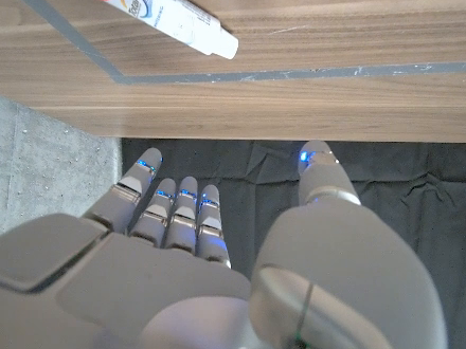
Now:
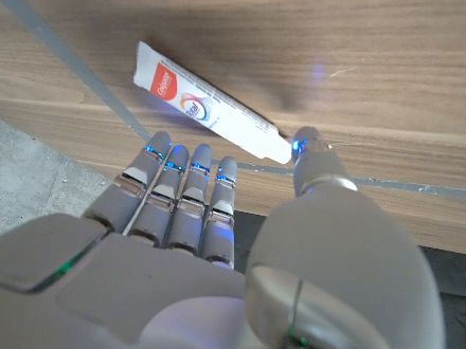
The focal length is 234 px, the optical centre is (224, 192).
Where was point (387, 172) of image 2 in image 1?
[325, 59]
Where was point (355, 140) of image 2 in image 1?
[290, 24]
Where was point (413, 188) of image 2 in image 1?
[350, 73]
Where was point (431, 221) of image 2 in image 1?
[372, 109]
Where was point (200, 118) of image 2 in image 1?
[144, 16]
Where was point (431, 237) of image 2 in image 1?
[377, 129]
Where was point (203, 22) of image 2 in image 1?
out of view
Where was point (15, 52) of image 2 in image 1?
out of view
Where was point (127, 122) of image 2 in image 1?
[74, 42]
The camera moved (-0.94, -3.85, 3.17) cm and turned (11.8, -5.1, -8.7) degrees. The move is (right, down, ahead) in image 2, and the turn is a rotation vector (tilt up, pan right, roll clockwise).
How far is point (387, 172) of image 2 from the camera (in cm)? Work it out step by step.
Match in image 1: (325, 59)
Lens distortion: small, but non-square pixels can throw off triangulation
Depth ≈ 20.5 cm
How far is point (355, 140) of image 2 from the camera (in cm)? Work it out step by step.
Match in image 1: (290, 24)
Lens distortion: small, but non-square pixels can throw off triangulation
Depth ≈ 17.1 cm
